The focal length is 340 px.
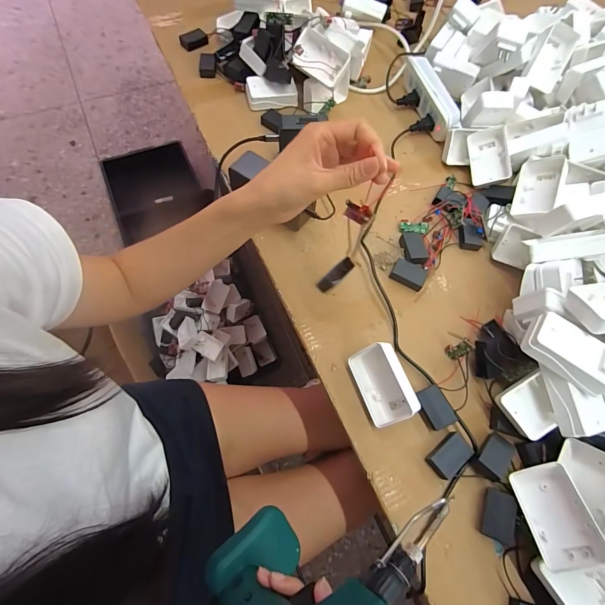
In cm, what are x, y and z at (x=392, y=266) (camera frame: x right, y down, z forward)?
(13.2, -5.3, 49.2)

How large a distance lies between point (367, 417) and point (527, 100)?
0.60m

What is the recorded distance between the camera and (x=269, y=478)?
1.749 ft

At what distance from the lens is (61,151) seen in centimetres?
143.3

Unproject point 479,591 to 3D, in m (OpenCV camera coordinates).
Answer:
(0.186, 0.303, 0.353)

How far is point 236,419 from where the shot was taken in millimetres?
548

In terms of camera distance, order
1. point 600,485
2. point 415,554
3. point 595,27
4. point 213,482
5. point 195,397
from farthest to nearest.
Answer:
point 595,27, point 195,397, point 213,482, point 600,485, point 415,554

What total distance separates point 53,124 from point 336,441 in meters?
1.77

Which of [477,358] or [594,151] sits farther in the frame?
[594,151]

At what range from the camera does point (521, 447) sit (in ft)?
1.32

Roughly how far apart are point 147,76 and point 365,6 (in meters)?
1.39

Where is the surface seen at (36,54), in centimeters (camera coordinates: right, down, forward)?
(-126.2, -117.5, 159.2)

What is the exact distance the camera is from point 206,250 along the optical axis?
0.38 m

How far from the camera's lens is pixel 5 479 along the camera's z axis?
0.668 feet

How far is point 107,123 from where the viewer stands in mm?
1500

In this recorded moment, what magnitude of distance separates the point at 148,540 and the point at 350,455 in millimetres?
312

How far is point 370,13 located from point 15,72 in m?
1.78

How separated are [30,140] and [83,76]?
459 millimetres

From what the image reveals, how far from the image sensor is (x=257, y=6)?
0.57m

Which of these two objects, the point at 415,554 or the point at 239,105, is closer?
the point at 415,554

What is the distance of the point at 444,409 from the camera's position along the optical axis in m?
0.40

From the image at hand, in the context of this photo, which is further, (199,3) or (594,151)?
(199,3)

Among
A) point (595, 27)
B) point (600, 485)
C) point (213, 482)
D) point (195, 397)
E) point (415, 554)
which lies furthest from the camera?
point (595, 27)
